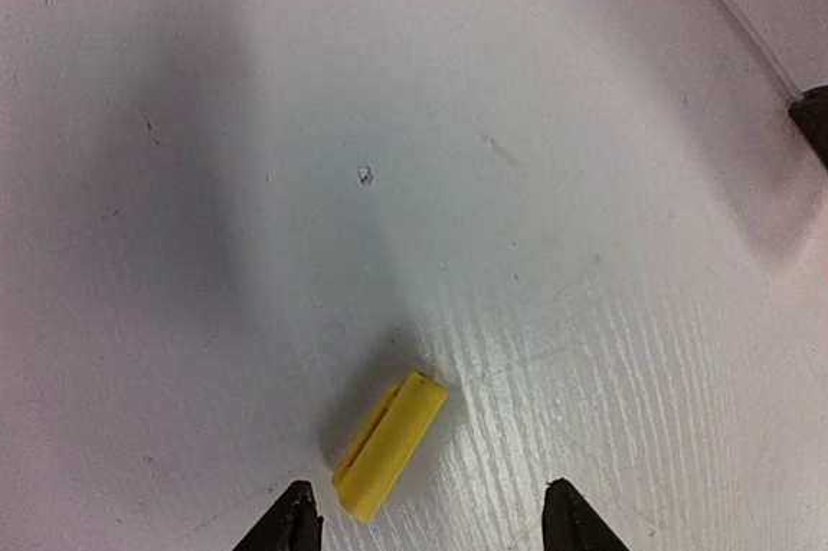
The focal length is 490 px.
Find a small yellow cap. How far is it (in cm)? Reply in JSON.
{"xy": [389, 445], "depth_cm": 11.9}
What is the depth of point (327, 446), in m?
0.124
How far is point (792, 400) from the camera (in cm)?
15.6
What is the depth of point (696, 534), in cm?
14.6
